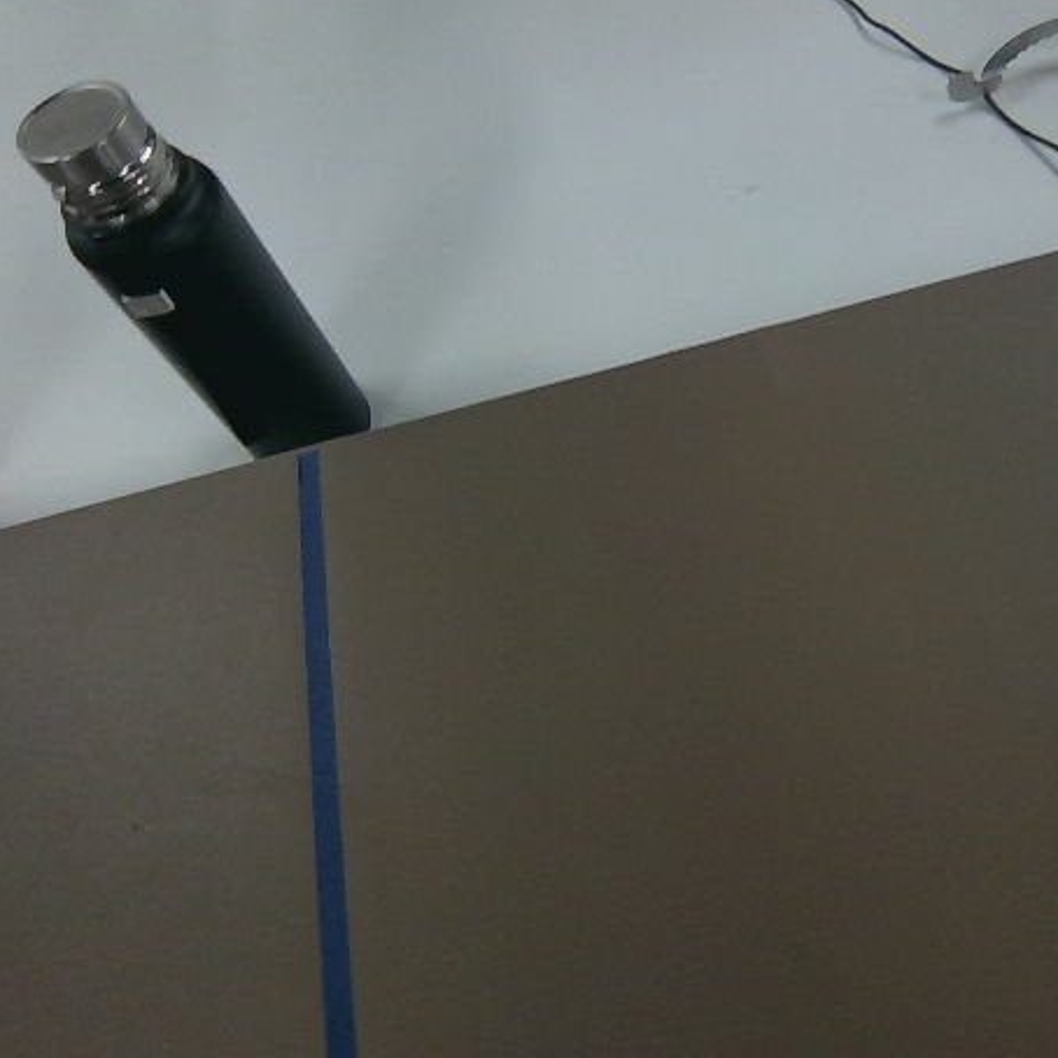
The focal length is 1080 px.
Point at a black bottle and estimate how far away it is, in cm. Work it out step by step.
Location: (201, 287)
Endpoints: (136, 325), (250, 225)
Size in pixels = √((250 - 136)² + (325 - 225)²) = 152 px
Physical size ≈ 6.3 cm
Depth = focal length × physical size / size in pixels = 1080 × 6.3 / 152 = 44.8 cm
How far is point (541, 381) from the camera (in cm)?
56.4
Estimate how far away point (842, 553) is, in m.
0.40
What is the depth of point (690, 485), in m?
0.42
